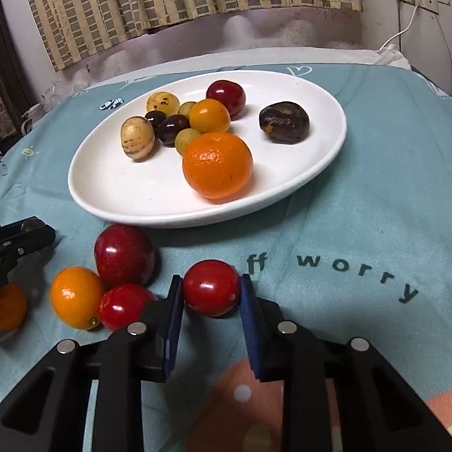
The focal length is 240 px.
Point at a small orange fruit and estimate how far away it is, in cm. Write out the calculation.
Pixel: (208, 117)
Endpoints: (188, 117), (229, 114)
Size in the image = √((229 - 188)² + (117 - 114)²) = 41 px
Physical size ≈ 3.6 cm
Depth = focal length · physical size / size in the image = 240 · 3.6 / 41 = 21.1 cm
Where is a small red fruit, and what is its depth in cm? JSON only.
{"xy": [122, 306], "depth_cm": 10.9}
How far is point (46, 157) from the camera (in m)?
0.323
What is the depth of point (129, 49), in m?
0.896
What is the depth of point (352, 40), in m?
0.639
